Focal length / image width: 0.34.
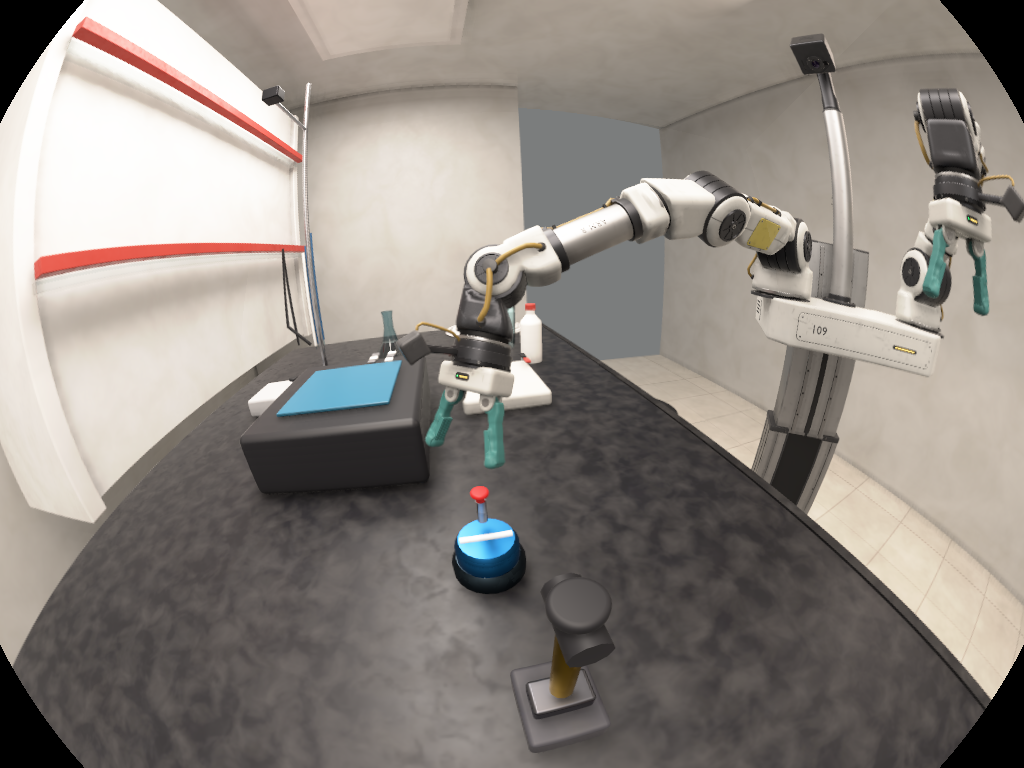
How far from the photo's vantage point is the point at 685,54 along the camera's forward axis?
1.554 metres

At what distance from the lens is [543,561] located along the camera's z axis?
449mm

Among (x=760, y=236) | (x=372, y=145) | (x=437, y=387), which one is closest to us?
(x=760, y=236)

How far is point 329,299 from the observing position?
2.819 metres

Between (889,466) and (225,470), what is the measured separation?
11.388 feet

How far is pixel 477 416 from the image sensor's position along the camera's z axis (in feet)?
2.950

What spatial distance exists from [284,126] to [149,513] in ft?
8.779

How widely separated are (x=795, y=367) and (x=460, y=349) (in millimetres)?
820

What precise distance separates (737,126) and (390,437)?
3840mm

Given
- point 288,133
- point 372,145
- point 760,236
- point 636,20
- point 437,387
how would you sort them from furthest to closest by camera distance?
point 372,145 > point 288,133 > point 636,20 > point 437,387 > point 760,236

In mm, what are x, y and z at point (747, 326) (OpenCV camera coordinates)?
(2273, -555, 2780)

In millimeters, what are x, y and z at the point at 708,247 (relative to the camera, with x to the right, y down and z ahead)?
(2108, -1465, 3107)

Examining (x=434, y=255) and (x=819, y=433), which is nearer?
(x=819, y=433)

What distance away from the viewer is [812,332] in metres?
0.436

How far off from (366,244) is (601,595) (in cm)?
320.3

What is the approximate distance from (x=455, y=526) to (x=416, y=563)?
0.315 feet

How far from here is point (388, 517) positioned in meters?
0.540

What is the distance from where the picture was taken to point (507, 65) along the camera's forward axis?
80.02 inches

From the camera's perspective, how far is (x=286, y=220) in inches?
78.17

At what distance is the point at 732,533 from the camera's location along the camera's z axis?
1.458 ft

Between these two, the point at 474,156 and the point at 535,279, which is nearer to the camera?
the point at 535,279

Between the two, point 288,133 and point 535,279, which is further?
point 288,133

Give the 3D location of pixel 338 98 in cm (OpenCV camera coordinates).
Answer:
(-159.9, -263.1, 213.6)
